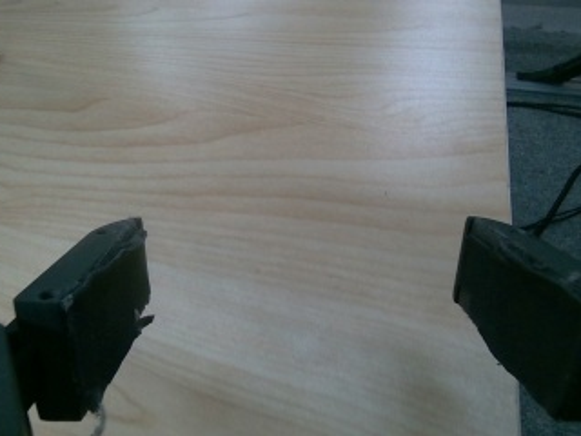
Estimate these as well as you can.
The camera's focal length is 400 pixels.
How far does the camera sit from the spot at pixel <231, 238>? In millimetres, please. 149 millimetres
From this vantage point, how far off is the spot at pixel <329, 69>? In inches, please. 8.2 inches
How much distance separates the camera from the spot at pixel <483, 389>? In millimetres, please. 114 millimetres
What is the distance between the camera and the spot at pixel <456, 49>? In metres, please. 0.213 metres
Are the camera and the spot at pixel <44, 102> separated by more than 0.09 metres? yes
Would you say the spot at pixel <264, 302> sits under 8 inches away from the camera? yes
